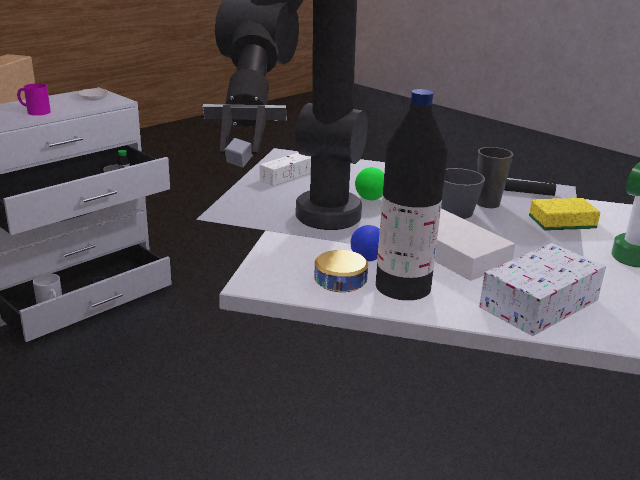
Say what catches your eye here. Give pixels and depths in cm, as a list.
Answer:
- sponge (564, 214): 131.2 cm
- box (541, 288): 99.7 cm

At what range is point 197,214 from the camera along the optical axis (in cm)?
334.1

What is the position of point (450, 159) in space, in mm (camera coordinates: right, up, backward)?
(775, 478, -4177)

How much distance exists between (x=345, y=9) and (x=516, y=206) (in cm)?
55.0

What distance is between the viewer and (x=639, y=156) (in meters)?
4.336

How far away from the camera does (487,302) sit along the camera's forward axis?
104.7cm

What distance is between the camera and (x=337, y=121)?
1221mm

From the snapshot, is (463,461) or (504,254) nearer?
(504,254)

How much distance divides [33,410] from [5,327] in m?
0.495

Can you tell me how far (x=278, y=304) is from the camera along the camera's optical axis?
3.473 ft

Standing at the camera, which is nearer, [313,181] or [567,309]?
[567,309]

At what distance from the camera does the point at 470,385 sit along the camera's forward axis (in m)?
2.233

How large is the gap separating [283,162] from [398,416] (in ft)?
3.140

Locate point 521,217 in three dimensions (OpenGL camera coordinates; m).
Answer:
(0.393, 0.044, -1.372)

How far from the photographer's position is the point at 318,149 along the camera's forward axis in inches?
48.98

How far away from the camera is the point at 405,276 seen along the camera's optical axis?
105.6cm

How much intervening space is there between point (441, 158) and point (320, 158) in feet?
1.058
